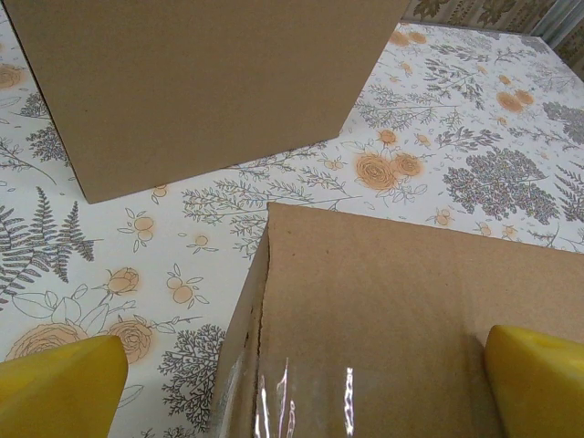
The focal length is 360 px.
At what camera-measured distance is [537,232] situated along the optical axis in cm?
36.4

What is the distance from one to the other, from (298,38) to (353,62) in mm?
65

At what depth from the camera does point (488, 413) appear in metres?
0.083

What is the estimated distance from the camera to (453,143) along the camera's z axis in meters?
0.405

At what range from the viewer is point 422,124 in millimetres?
408

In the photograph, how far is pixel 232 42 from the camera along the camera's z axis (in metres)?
0.197

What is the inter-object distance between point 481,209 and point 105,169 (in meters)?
0.340

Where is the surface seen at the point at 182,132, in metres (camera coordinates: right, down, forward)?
(-0.076, -0.059, 0.239)

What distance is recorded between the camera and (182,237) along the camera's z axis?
260 millimetres

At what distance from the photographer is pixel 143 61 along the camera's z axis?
180 mm

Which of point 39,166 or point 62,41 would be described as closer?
point 62,41

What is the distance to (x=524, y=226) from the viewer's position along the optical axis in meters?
0.363

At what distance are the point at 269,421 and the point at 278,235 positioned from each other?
0.135 feet

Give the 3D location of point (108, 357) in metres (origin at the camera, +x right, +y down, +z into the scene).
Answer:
(-0.047, 0.034, 0.088)

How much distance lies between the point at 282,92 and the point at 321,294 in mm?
204

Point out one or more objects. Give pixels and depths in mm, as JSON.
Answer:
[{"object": "box", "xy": [202, 82], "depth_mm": 210}]

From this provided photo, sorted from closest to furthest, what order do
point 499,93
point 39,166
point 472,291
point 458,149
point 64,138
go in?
point 472,291, point 64,138, point 39,166, point 458,149, point 499,93

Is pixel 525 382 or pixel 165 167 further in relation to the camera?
pixel 165 167
